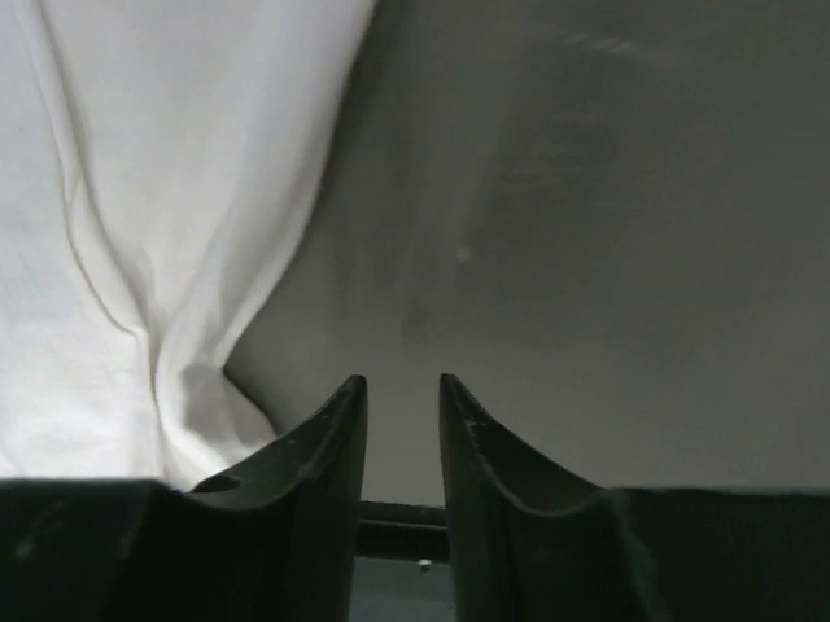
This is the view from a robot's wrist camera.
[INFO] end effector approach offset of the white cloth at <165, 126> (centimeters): 4
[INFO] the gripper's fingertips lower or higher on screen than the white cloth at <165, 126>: lower
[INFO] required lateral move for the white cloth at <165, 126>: left
